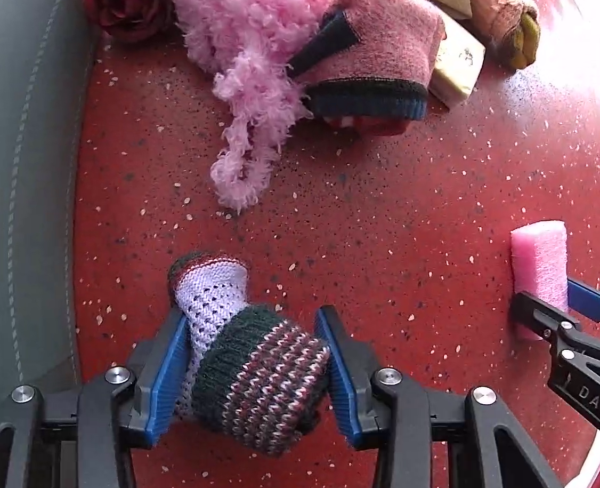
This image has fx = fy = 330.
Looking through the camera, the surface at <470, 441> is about 56 mm away.
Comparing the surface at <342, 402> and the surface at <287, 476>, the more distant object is the surface at <287, 476>.
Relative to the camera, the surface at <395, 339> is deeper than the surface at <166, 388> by 85 mm.
